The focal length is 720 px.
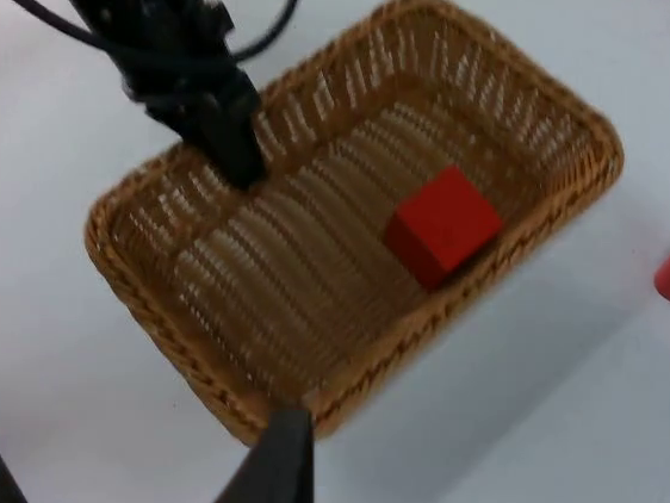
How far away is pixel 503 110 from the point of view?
0.520 m

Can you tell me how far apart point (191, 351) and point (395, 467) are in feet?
0.471

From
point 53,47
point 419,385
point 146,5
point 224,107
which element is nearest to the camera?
point 146,5

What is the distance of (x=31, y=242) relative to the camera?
0.533 m

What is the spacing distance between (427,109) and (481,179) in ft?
0.241

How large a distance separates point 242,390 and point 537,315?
207mm

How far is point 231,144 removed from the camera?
17.22 inches

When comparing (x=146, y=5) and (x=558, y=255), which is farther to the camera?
(x=558, y=255)

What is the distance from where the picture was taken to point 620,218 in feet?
1.751

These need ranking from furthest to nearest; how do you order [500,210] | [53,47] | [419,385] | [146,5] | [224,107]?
[53,47] → [500,210] → [419,385] → [224,107] → [146,5]

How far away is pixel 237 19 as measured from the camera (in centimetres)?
64.5

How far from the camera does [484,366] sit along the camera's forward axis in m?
0.478

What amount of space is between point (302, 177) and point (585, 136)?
19.8cm

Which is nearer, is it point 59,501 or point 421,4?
point 59,501

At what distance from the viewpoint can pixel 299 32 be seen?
2.087 feet

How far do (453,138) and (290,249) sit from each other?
0.151 m

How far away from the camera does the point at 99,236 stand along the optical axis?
0.445m

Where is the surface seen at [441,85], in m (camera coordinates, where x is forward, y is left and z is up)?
(0.554, -0.081, 0.126)

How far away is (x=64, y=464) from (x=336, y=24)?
41.7 cm

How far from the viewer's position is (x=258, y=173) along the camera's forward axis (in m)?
0.470

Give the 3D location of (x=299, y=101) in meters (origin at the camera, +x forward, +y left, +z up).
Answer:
(0.514, 0.025, 0.106)

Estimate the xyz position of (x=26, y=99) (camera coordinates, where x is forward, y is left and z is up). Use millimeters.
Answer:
(602, 254, 126)
